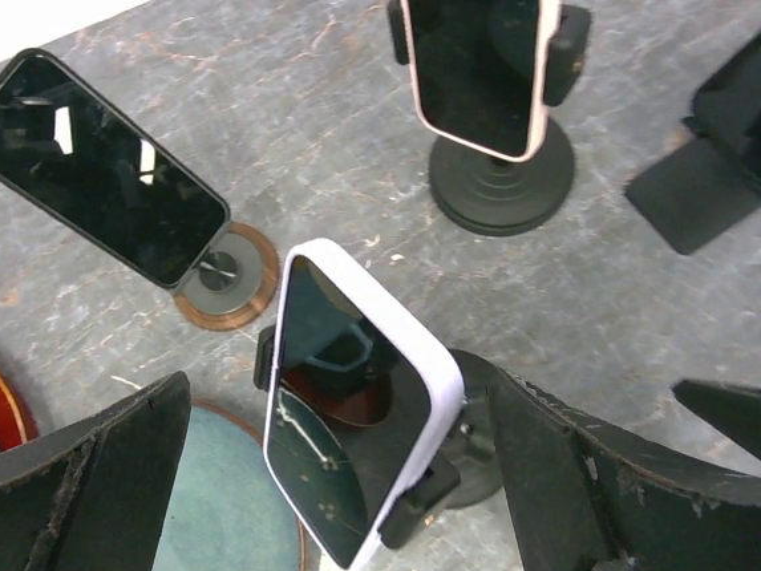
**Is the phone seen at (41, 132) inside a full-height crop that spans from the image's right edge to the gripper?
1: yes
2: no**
2

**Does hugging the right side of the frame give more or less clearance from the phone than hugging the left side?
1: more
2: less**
1

